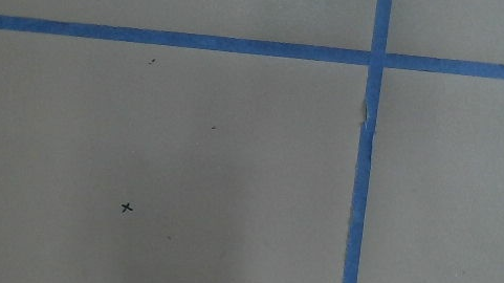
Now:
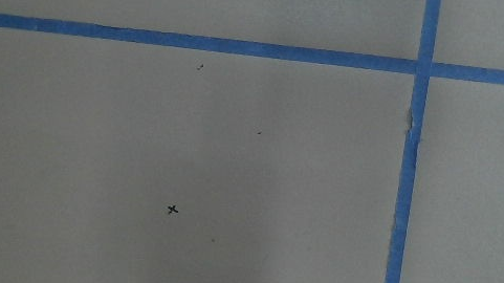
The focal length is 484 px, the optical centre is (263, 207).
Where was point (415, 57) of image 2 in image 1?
[368, 48]
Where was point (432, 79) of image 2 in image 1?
[385, 70]
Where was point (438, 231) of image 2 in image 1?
[395, 222]
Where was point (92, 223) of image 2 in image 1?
[45, 223]
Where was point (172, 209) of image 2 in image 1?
[126, 207]
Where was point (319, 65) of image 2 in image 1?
[272, 58]
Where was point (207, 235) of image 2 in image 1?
[163, 232]
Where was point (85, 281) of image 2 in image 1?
[39, 282]
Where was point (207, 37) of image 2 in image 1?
[158, 30]
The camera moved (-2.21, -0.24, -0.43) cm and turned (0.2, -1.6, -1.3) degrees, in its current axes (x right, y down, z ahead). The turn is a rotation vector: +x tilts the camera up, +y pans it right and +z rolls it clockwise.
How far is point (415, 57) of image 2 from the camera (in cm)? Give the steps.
Match in image 1: (368, 48)
Lens distortion: small
Corrected for the turn = (368, 48) rotated by (-0.2, 1.6, 1.3) degrees = (386, 51)
Shift in x = 386 − 415 = -29 px
Pixels from centre = 386 − 263 = 123 px
Depth = (focal length × move right − pixels from centre × move ahead) / shift = (484 × (-2.21) − 123 × (-0.43)) / (-29) = (-1069.64 − (-52.89)) / (-29) = -1016.75 / (-29) = 35.1 cm
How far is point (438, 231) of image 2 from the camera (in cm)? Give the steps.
Match in image 1: (395, 222)
Lens distortion: small
Corrected for the turn = (395, 222) rotated by (-0.2, 1.6, 1.3) degrees = (409, 227)
Shift in x = 409 − 438 = -29 px
Pixels from centre = 409 − 263 = 146 px
Depth = (focal length × move right − pixels from centre × move ahead) / shift = (484 × (-2.21) − 146 × (-0.43)) / (-29) = (-1069.64 − (-62.78)) / (-29) = -1006.86 / (-29) = 34.7 cm
